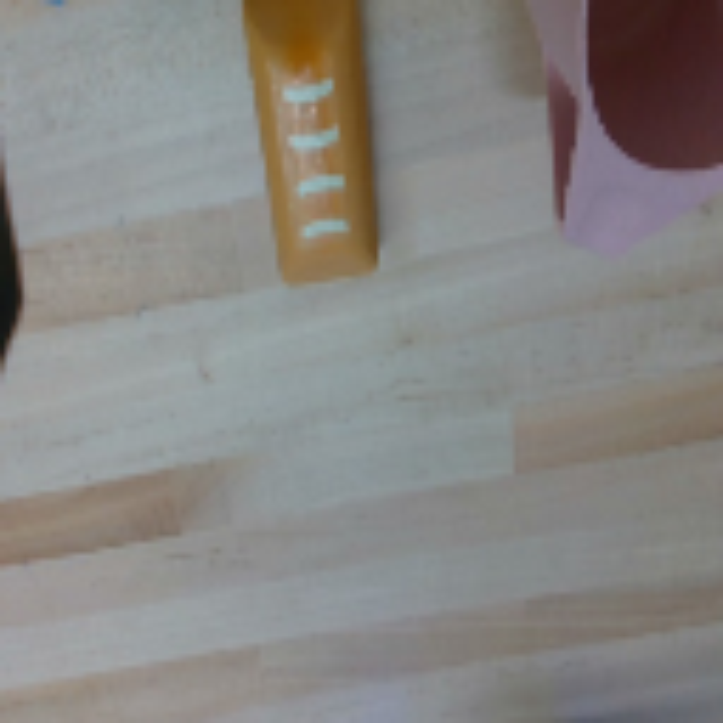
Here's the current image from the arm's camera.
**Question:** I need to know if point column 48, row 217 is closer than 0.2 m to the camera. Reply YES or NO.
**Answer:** NO

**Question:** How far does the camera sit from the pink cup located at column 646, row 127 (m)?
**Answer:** Maybe 0.256 m.

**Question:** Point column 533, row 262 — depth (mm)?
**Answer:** 344 mm, roughly.

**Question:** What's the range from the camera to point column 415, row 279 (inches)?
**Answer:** Somewhere near 13.6 in.

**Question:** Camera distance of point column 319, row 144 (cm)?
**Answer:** Looks like 29.2 cm.

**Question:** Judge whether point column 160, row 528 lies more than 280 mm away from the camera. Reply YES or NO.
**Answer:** YES

